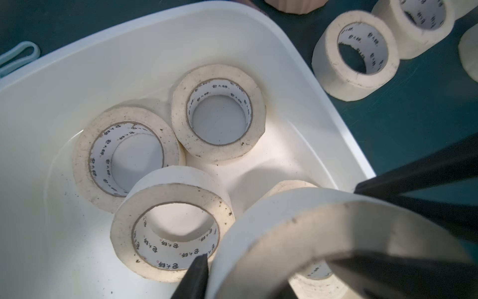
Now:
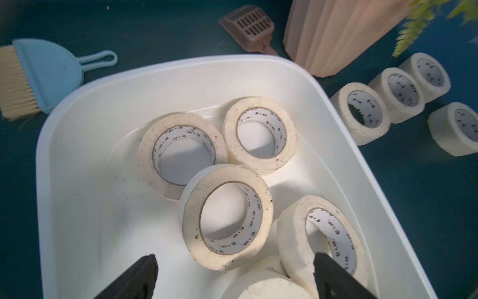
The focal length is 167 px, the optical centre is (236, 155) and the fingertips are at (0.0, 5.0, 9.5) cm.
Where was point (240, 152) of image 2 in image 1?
[194, 144]
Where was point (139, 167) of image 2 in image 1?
[77, 184]
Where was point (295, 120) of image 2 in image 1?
[264, 86]
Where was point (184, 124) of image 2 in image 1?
[120, 122]
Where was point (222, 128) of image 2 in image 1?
[170, 116]
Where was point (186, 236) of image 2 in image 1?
[125, 262]
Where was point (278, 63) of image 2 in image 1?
[225, 10]
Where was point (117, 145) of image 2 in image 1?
[55, 160]
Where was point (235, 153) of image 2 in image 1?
[188, 146]
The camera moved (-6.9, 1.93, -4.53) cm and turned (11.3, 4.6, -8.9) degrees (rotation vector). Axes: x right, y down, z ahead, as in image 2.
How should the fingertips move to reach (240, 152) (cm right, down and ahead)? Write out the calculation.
Same point in image 1: (194, 144)
Lens distortion: small
With the camera's turn undone = (194, 144) rotated by (-11.3, -4.6, 8.9) degrees = (179, 169)
Parallax in x = 179 - 240 = -61 px
Pixels from centre = 179 - 236 = -57 px
Depth = (focal length · move right - pixels from centre · move ahead) / parallax = (167 · (-6.9) - (-57) · (-4.53)) / (-61) = (-1152.3 - 258.21) / (-61) = -1410.51 / (-61) = 23.1 cm
Right of the camera = (x - centre x) · depth / focal length = (240 - 236) · 23.1 / 167 = 0.6 cm
Down from the camera = (y - centre y) · depth / focal length = (152 - 155) · 23.1 / 167 = -0.4 cm
Offset = (right, down, depth) - fingertips = (0.6, -0.4, 23.1) - (0.0, 5.0, 9.5) = (0.6, -5.4, 13.6) cm
If I closed now, would that point be between the fingertips? no
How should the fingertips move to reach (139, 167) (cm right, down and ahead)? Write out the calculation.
Same point in image 1: (77, 184)
Lens distortion: small
With the camera's turn undone = (77, 184) rotated by (-11.3, -4.6, 8.9) degrees = (36, 194)
Parallax in x = 36 - 139 = -103 px
Pixels from centre = 36 - 236 = -200 px
Depth = (focal length · move right - pixels from centre · move ahead) / parallax = (167 · (-6.9) - (-200) · (-4.53)) / (-103) = (-1152.3 - 906) / (-103) = -2058.3 / (-103) = 20.0 cm
Right of the camera = (x - centre x) · depth / focal length = (139 - 236) · 20.0 / 167 = -11.6 cm
Down from the camera = (y - centre y) · depth / focal length = (167 - 155) · 20.0 / 167 = 1.4 cm
Offset = (right, down, depth) - fingertips = (-11.6, 1.4, 20.0) - (0.0, 5.0, 9.5) = (-11.6, -3.6, 10.5) cm
If I closed now, would that point be between the fingertips? no
